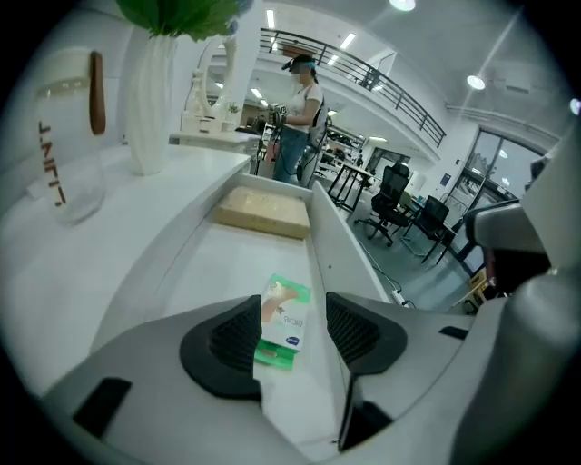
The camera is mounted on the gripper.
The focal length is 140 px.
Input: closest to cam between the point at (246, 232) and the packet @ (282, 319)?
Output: The packet @ (282, 319).
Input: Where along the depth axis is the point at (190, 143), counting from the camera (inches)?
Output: 24.7 in.
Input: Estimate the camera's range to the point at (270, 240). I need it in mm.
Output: 315 mm.
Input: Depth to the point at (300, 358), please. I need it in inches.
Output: 5.8 in.
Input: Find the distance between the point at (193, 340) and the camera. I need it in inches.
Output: 1.5 in.
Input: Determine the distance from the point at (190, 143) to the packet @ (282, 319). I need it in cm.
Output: 98.8 cm.
